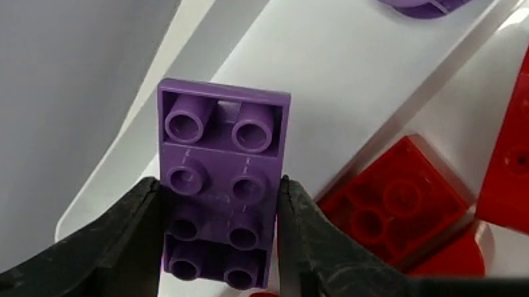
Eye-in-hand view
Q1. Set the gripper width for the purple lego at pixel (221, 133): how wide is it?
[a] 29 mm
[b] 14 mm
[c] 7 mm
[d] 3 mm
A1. a

